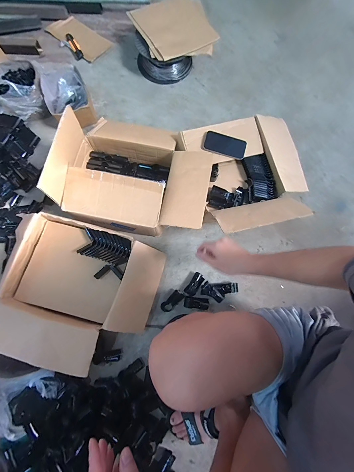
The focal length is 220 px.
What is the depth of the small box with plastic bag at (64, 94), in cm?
86.9
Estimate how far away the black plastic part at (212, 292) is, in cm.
75.8
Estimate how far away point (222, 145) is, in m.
0.761
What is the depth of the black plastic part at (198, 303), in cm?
75.7
